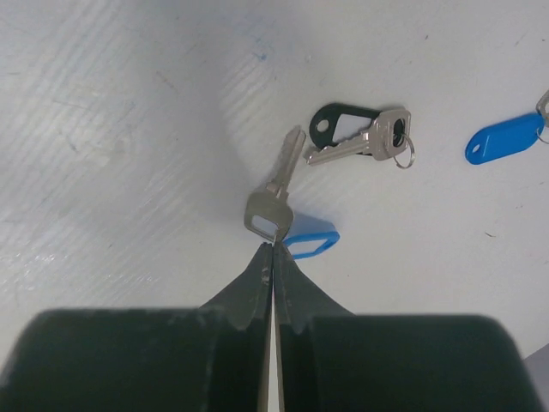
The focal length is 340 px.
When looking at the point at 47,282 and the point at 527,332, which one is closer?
the point at 47,282

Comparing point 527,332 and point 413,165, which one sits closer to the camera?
point 413,165

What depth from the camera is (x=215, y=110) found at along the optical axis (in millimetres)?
133

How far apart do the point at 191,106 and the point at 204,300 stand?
11.0 centimetres

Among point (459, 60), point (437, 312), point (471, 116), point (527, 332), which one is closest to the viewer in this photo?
point (459, 60)

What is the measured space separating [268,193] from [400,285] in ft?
0.446

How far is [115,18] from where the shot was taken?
107 mm

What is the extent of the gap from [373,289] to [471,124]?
0.395 feet

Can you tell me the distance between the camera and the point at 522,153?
198 millimetres

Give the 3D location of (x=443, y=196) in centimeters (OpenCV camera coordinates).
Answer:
(10.1, -0.9, 19.9)

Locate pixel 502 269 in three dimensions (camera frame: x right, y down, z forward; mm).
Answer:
(184, 48, 268)

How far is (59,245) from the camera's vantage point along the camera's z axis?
145 millimetres

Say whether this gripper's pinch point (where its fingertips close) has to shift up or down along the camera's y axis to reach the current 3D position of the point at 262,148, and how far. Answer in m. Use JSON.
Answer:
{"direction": "up", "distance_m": 0.045}

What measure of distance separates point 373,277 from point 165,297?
132 millimetres

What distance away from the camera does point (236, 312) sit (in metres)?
0.075

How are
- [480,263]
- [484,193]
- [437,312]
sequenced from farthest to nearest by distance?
[437,312], [480,263], [484,193]

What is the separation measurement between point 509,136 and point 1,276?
263mm

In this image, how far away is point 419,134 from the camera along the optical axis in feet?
0.552

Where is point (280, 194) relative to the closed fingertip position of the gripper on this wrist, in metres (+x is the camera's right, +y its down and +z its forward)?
(0.004, -0.025, 0.011)

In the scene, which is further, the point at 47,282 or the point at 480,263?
the point at 480,263

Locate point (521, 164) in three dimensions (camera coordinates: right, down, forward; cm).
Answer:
(15.1, -2.8, 20.3)

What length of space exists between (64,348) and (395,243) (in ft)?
0.665

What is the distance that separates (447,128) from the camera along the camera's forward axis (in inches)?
6.74

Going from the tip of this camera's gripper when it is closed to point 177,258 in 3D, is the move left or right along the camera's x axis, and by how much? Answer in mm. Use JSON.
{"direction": "left", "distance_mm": 48}

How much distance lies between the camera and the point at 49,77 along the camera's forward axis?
0.111m

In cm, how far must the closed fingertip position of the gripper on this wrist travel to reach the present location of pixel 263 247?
1.4

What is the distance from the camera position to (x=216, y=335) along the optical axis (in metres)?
0.033
